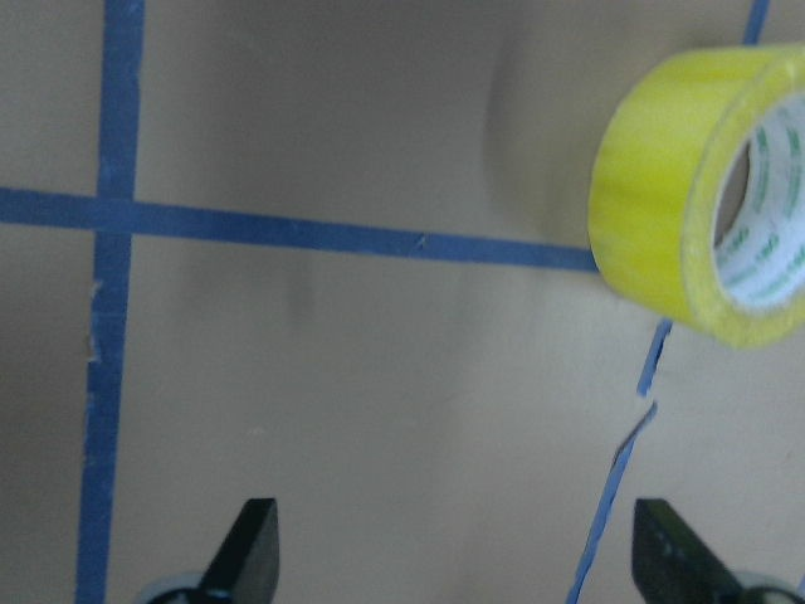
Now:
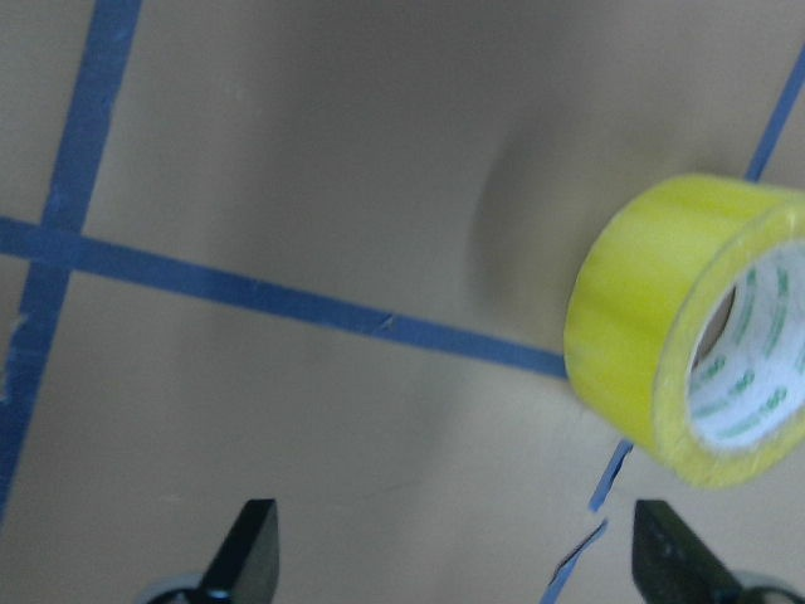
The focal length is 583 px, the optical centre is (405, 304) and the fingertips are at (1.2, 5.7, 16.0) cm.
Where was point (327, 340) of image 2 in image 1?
[369, 267]
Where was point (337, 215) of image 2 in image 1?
[358, 147]
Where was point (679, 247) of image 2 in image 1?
[685, 119]
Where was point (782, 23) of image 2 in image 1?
out of view
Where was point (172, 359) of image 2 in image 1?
[233, 304]
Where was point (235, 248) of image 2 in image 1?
[272, 192]
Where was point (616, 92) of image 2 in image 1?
out of view
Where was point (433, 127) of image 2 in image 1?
[432, 47]
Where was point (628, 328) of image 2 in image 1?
[647, 207]
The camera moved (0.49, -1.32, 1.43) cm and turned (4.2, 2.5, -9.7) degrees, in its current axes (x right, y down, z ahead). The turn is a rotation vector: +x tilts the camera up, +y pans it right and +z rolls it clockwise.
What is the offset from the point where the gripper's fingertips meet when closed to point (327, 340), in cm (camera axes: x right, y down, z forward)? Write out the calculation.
Same point in image 1: (369, 267)
Lens distortion: small
With the camera's turn undone = (369, 267) rotated by (-4.2, -2.5, 9.7) degrees = (347, 302)
Parallax in y = 302 - 340 = -38 px
Pixels from centre = 302 - 304 = -2 px
Depth = (focal length · move down - pixels from centre · move ahead) / parallax = (583 · (-1.32) - (-2) · 1.43) / (-38) = (-769.56 - (-2.86)) / (-38) = -766.7 / (-38) = 20.2 cm
Right of the camera = (x - centre x) · depth / focal length = (327 - 405) · 20.2 / 583 = -2.7 cm
Down from the camera = (y - centre y) · depth / focal length = (340 - 304) · 20.2 / 583 = 1.2 cm
Offset = (right, down, depth) - fingertips = (-2.7, 1.2, 20.2) - (1.2, 5.7, 16.0) = (-3.9, -4.5, 4.2) cm
Between the fingers? no
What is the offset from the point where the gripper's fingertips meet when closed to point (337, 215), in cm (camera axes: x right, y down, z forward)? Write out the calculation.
Same point in image 1: (358, 147)
Lens distortion: small
With the camera's turn undone = (358, 147) rotated by (-4.2, -2.5, 9.7) degrees = (357, 184)
Parallax in y = 184 - 215 = -31 px
Pixels from centre = 184 - 304 = -120 px
Depth = (focal length · move down - pixels from centre · move ahead) / parallax = (583 · (-1.32) - (-120) · 1.43) / (-31) = (-769.56 - (-171.6)) / (-31) = -597.96 / (-31) = 19.3 cm
Right of the camera = (x - centre x) · depth / focal length = (337 - 405) · 19.3 / 583 = -2.3 cm
Down from the camera = (y - centre y) · depth / focal length = (215 - 304) · 19.3 / 583 = -2.9 cm
Offset = (right, down, depth) - fingertips = (-2.3, -2.9, 19.3) - (1.2, 5.7, 16.0) = (-3.5, -8.6, 3.3) cm
Between the fingers? no
